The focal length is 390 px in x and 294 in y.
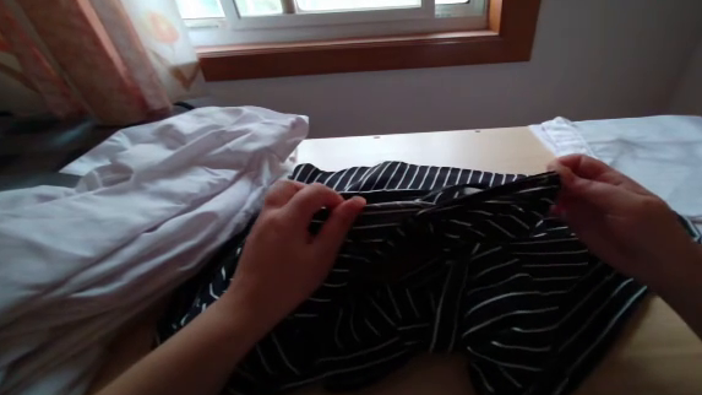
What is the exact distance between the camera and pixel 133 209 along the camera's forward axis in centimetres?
37.2

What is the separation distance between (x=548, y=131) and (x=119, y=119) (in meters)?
0.97

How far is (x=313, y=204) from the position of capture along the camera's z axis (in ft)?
0.95

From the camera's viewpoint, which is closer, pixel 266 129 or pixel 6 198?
pixel 6 198

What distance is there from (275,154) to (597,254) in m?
0.42

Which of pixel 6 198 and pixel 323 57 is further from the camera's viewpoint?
pixel 323 57

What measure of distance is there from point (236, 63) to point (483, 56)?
684mm

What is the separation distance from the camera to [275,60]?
3.473 ft

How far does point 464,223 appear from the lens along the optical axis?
28.6cm

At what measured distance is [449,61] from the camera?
3.539 feet

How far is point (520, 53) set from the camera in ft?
3.41

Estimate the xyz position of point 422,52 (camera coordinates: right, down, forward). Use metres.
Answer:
(0.203, -0.546, 1.061)

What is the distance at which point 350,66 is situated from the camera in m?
1.07

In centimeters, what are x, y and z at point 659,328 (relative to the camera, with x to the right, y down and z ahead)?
(24.7, 13.9, 29.5)

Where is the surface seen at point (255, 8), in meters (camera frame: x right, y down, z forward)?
(-0.407, -1.089, 1.687)

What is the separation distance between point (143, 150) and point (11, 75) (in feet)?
2.70

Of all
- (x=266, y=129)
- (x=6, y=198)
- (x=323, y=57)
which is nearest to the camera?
(x=6, y=198)

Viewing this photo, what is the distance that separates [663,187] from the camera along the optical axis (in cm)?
45.5

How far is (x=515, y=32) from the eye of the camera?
1.00 metres

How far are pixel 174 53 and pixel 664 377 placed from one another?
1.19 meters

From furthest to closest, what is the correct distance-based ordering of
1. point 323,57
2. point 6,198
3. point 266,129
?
point 323,57, point 266,129, point 6,198

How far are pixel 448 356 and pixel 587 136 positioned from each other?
0.50 metres
